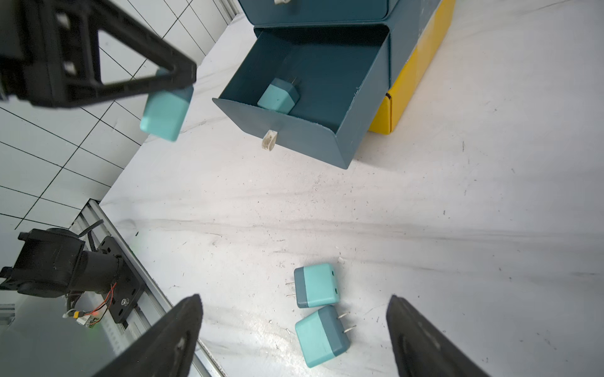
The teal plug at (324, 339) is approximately 4.9 centimeters in width.
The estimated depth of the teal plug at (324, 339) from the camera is 21.5 centimeters.
